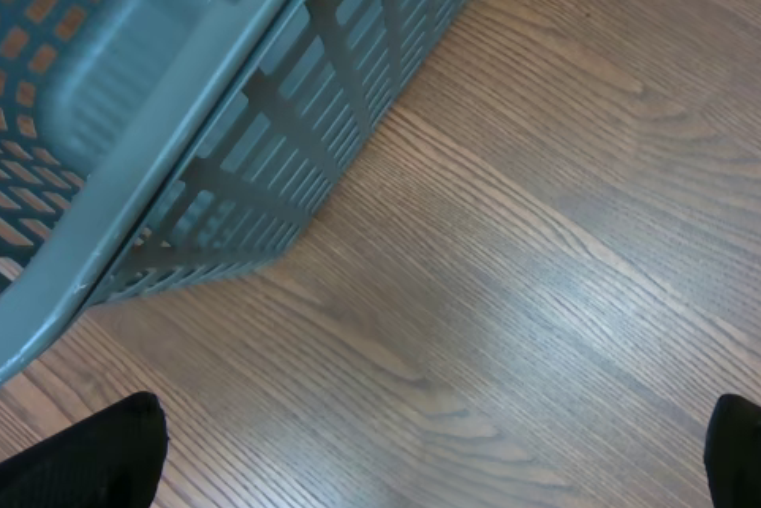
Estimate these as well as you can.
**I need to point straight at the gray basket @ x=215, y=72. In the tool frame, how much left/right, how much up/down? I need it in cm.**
5.7 cm left, 5.3 cm up

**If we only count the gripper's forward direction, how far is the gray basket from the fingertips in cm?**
7.4 cm

